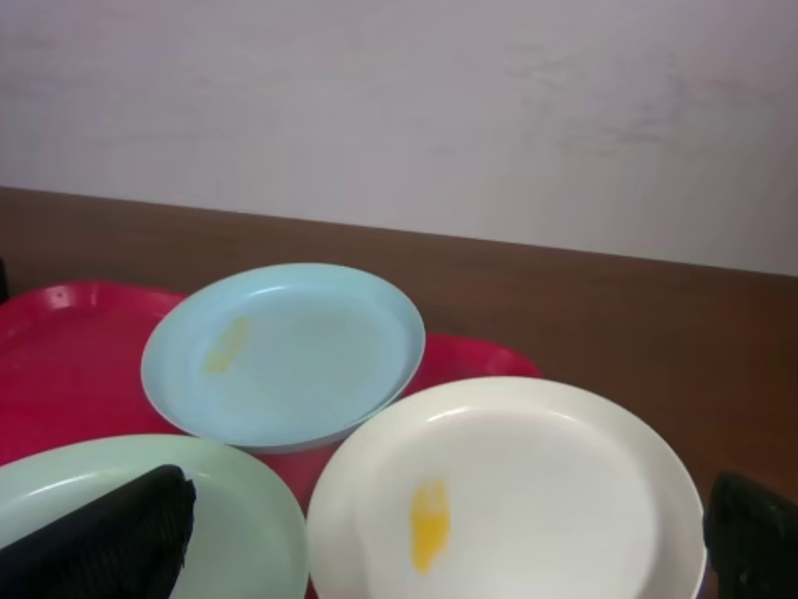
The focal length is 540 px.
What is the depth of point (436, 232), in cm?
63.2
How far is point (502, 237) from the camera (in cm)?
62.5
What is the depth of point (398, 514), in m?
0.28
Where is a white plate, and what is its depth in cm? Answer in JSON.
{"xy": [504, 491], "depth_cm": 28.6}
